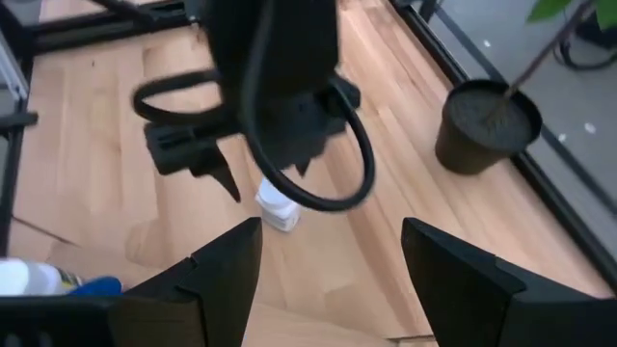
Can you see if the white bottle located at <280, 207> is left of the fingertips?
Yes.

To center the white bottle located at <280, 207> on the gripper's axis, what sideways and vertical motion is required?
Move the gripper 0.042 m left and 0.109 m down.

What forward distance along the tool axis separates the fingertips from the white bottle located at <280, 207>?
Looks like 0.237 m.

